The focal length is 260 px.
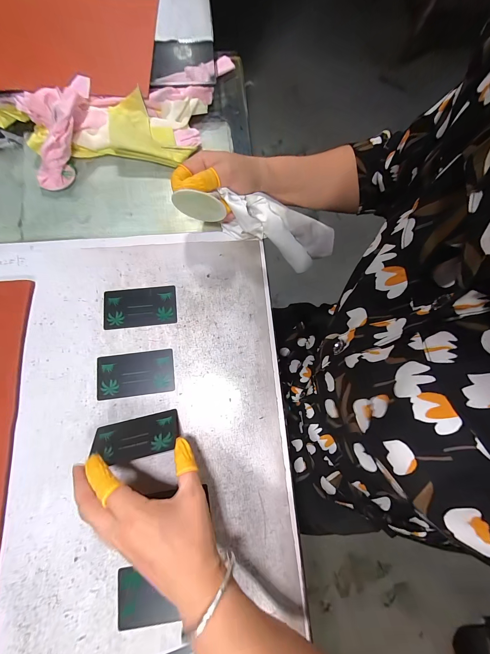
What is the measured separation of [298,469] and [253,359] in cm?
20.7

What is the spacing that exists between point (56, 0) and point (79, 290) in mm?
467

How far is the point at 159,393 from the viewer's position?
294mm

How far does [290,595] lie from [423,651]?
1199mm

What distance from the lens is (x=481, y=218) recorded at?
135 mm

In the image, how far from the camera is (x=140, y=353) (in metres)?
0.304

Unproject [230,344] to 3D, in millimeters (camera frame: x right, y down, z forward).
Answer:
(-18, 21, 311)

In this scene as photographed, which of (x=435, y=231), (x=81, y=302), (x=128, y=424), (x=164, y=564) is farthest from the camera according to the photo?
(x=81, y=302)

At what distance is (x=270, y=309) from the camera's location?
32.3 centimetres

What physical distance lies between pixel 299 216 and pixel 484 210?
0.733ft

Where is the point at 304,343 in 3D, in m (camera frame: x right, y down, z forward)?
(0.098, 0.028, 0.426)

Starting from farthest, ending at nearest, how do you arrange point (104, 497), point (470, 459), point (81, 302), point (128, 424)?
1. point (81, 302)
2. point (128, 424)
3. point (104, 497)
4. point (470, 459)

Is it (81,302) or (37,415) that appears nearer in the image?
(37,415)

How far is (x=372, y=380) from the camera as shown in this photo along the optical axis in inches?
7.02

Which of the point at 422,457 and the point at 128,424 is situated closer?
the point at 422,457

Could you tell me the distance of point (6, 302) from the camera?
0.315m

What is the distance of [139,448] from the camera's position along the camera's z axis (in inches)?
10.06

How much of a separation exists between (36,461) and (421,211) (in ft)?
1.366

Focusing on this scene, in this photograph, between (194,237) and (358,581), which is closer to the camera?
(194,237)

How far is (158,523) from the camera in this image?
199 millimetres

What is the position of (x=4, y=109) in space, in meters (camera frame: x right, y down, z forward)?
(-0.352, -0.317, 0.378)

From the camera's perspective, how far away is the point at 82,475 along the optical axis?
0.237 meters

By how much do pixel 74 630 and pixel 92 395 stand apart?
21.2 centimetres
